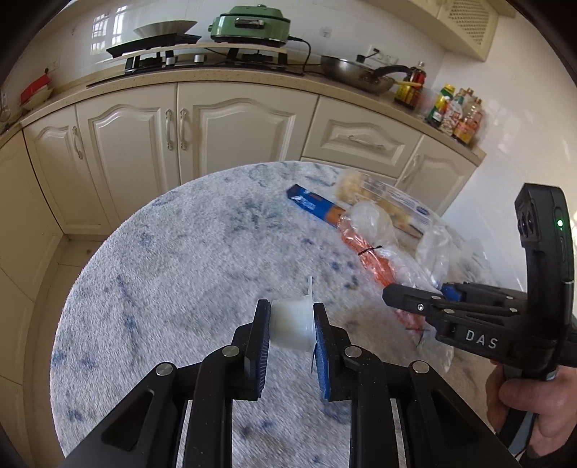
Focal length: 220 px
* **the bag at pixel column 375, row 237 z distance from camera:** 17 centimetres
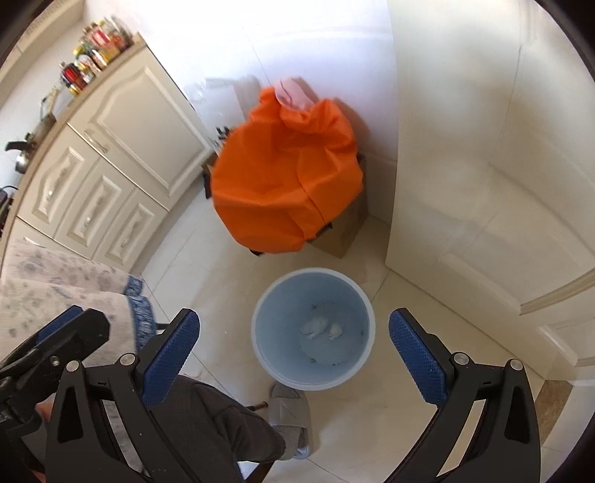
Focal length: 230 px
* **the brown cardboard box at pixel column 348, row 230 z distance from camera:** 66 centimetres
